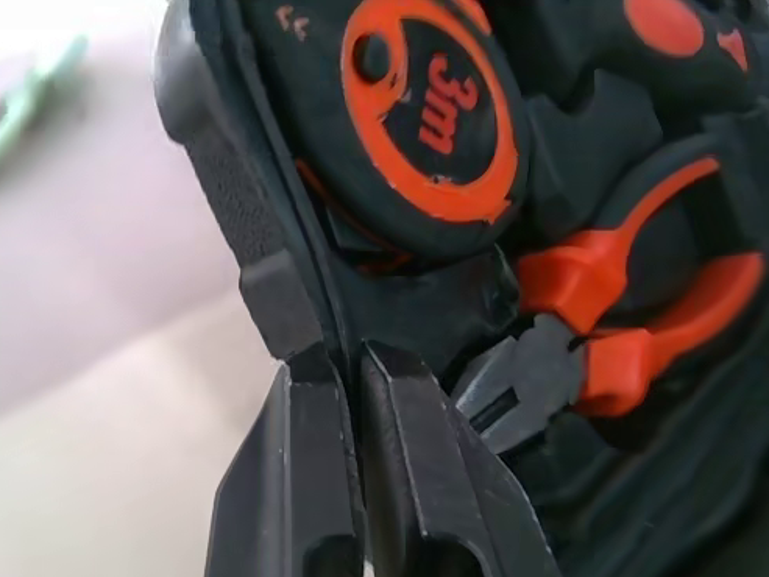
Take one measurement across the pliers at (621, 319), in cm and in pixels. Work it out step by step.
True span ≈ 4.0 cm
Endpoints: (562, 244), (664, 372)
Apparent span = √((664 - 562)² + (372 - 244)²) = 164 px
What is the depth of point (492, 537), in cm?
6.1
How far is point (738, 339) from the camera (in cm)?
16.1
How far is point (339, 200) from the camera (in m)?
0.101
